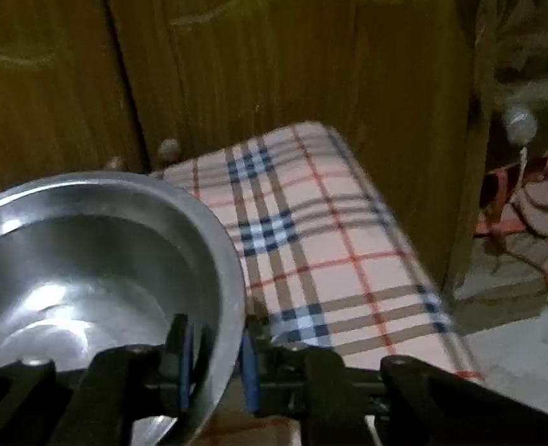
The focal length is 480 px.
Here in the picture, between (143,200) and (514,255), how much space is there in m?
0.78

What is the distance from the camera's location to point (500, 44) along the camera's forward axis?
23.80 inches

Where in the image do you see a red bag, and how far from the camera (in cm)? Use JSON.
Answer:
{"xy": [534, 205], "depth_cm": 79.1}

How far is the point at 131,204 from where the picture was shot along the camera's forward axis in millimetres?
189

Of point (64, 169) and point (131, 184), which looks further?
point (64, 169)

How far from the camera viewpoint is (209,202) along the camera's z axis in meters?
0.39

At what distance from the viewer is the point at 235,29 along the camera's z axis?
425 mm

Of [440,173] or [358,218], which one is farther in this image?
[440,173]

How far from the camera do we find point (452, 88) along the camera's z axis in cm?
49.4

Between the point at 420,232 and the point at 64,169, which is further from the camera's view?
the point at 420,232

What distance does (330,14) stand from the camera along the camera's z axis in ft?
1.41

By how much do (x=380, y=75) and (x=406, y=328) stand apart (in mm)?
300

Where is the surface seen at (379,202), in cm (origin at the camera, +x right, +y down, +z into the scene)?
(8.3, -1.5, 36.7)

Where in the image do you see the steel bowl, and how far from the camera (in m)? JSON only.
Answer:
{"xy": [68, 269], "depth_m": 0.197}

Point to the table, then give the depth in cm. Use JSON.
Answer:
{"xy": [310, 224], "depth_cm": 34.2}

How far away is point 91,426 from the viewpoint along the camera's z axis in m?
0.06

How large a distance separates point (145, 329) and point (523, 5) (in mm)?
700

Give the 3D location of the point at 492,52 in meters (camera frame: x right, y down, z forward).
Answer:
(0.257, -0.191, 0.484)

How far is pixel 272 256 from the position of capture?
326mm

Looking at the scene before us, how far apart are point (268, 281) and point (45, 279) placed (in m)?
0.15
